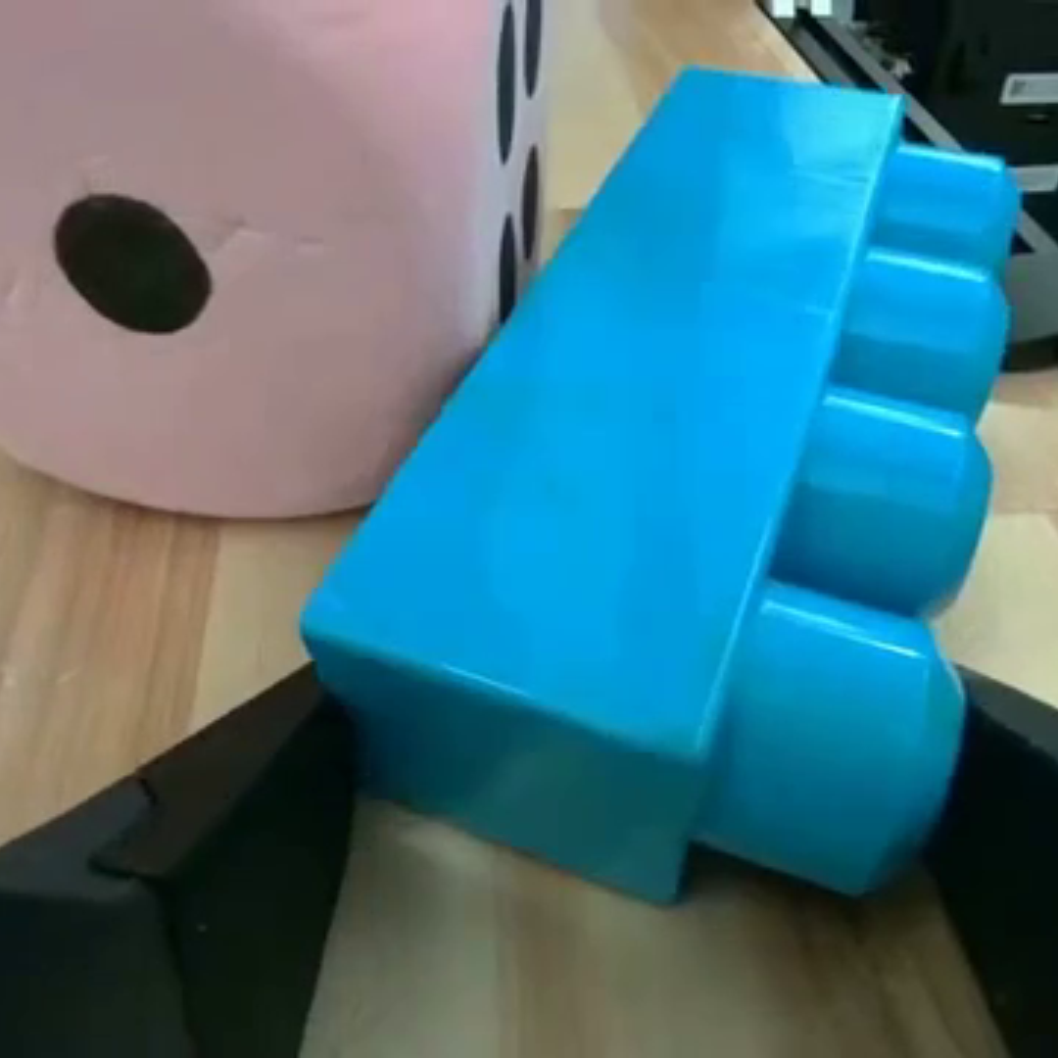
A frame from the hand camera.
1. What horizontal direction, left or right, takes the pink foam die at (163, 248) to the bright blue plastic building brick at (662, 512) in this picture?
right
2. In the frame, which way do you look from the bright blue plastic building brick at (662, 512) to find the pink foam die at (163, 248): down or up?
up
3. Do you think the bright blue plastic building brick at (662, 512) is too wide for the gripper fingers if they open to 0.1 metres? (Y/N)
N
